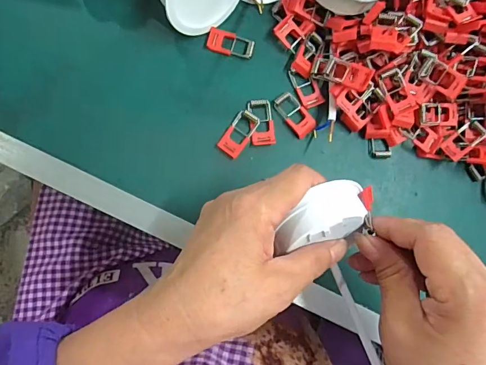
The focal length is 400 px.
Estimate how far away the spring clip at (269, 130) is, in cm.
31.2
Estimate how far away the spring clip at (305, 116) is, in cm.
31.7
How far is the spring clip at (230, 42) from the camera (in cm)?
31.9
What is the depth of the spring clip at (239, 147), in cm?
30.8
